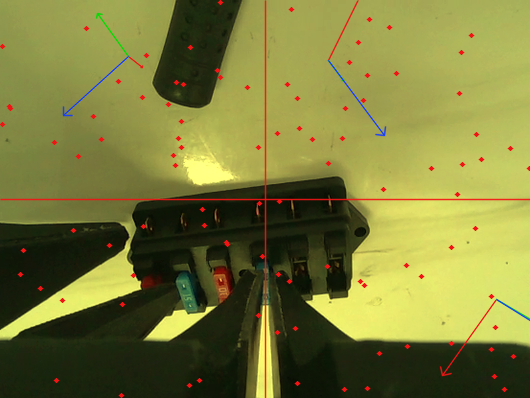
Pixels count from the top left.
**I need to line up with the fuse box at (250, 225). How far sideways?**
Left by 0.3 centimetres

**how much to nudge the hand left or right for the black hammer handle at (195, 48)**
Left by 1.9 centimetres

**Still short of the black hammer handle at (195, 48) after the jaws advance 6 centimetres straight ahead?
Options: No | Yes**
No

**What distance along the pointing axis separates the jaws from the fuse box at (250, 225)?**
2.0 centimetres

